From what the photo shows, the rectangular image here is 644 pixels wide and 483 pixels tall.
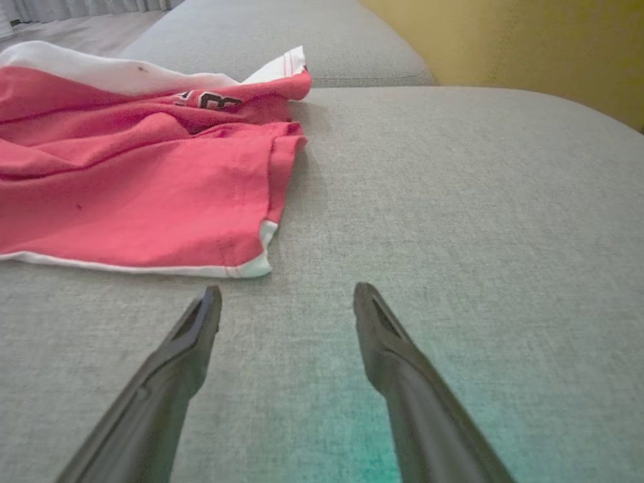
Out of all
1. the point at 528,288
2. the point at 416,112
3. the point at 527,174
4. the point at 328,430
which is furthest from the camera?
the point at 416,112

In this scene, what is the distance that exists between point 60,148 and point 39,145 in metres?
0.01

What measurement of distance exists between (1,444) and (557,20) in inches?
24.57

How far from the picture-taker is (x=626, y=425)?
0.377 ft

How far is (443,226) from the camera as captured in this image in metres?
0.18

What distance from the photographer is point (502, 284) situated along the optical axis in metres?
0.15

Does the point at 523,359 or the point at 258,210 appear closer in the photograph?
the point at 523,359

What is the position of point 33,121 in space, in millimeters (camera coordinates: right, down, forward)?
(-156, -66, 165)

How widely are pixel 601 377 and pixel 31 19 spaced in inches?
165.21

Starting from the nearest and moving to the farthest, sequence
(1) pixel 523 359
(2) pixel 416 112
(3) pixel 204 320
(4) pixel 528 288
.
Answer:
1. (3) pixel 204 320
2. (1) pixel 523 359
3. (4) pixel 528 288
4. (2) pixel 416 112

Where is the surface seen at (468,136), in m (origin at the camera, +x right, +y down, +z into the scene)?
(0.107, -0.077, 0.262)

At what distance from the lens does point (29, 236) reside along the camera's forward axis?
0.14m

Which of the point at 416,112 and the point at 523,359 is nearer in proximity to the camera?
the point at 523,359

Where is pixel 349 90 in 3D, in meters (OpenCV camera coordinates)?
(0.027, -0.151, 0.350)

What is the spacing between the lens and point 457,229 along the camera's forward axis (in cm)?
17.8

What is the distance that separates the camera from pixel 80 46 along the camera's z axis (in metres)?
1.98

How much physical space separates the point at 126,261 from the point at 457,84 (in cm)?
55.8

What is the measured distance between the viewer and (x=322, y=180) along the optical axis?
0.20 meters

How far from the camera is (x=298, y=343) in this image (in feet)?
0.41

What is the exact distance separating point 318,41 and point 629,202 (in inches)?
19.17

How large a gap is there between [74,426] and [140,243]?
0.08 meters

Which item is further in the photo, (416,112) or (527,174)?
(416,112)

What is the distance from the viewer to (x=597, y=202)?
0.21 metres
